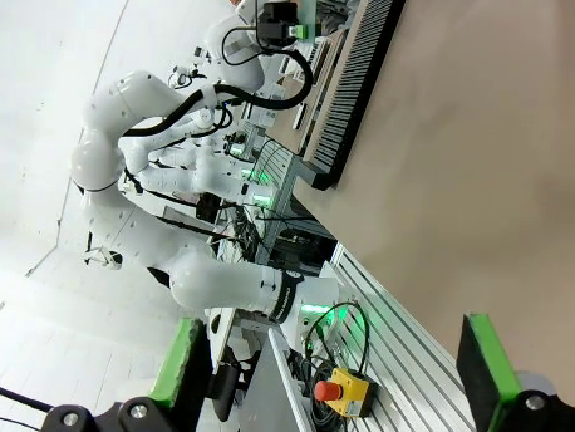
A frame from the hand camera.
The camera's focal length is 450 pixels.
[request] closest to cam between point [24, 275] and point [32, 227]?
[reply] point [24, 275]
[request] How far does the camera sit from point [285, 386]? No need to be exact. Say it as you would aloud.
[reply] one hundred eight centimetres
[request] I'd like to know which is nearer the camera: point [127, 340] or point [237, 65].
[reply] point [237, 65]
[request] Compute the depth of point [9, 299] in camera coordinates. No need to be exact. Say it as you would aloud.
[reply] three hundred seventy-three centimetres
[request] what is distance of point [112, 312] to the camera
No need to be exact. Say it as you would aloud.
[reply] four hundred thirty-six centimetres
